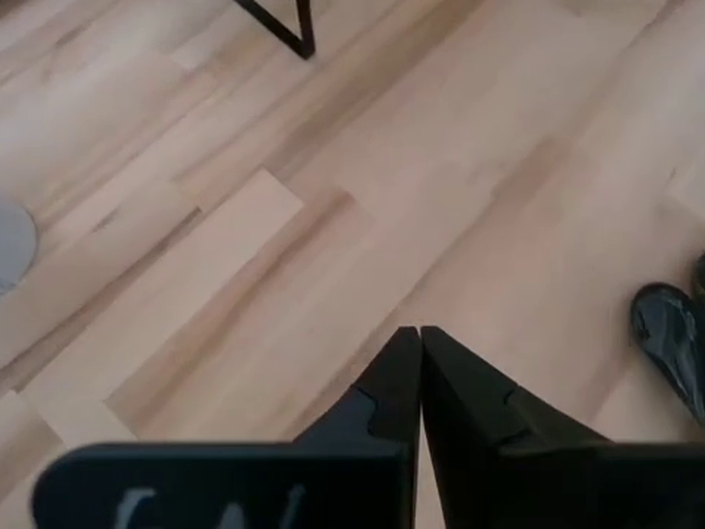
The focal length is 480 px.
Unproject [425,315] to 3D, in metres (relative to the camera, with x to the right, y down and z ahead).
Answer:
(0.048, 0.033, 0.307)

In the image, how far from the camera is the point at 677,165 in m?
0.338

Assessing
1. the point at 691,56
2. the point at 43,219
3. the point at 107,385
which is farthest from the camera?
the point at 691,56

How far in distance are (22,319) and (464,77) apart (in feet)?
1.140

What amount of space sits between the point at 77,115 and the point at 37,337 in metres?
0.160

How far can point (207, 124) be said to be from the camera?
13.73 inches

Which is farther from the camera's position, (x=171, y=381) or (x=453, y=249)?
(x=453, y=249)

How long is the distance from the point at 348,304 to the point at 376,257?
37 mm

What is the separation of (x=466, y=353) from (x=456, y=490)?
0.077 ft

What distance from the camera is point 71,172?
0.338 meters

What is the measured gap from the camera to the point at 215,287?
0.314 m

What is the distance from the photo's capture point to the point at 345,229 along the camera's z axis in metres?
0.325

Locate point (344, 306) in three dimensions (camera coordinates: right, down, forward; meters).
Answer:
(-0.005, 0.027, 0.309)

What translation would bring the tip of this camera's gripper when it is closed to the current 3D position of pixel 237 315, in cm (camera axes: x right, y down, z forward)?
(-8.9, 1.2, 20.0)

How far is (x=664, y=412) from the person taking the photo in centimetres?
28.7

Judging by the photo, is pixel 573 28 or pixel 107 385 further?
pixel 573 28

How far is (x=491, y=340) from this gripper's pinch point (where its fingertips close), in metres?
0.209

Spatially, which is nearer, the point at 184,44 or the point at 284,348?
the point at 284,348

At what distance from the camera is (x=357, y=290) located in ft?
1.024

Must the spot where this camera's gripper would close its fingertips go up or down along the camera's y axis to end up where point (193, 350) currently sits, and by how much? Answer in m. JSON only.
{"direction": "down", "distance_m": 0.034}

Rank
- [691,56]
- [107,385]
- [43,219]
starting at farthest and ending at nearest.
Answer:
1. [691,56]
2. [43,219]
3. [107,385]

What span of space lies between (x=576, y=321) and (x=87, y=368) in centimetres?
31.2

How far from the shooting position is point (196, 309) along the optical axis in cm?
30.9

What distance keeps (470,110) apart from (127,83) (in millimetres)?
255

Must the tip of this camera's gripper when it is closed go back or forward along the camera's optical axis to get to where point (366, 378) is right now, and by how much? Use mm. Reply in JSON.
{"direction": "back", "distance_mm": 30}

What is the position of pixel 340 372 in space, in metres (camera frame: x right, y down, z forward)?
(-0.007, 0.067, 0.297)

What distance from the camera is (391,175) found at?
1.103 ft
